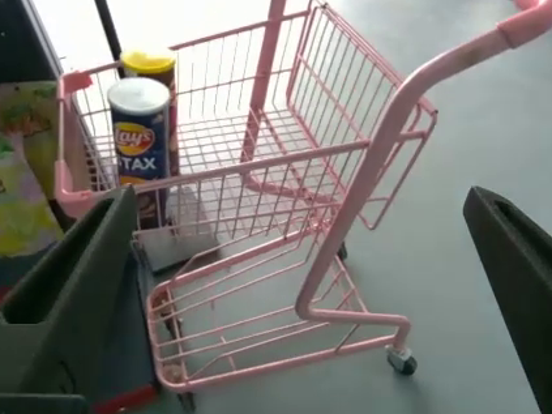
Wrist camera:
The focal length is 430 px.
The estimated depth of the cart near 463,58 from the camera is 45.2 cm.
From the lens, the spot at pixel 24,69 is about 72.1 cm away.
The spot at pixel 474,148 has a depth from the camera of 169.7 cm.
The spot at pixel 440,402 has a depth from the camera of 105.7 cm.
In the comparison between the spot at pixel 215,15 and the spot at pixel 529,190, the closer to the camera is the spot at pixel 529,190.
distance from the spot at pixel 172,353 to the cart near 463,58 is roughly 92.0 cm
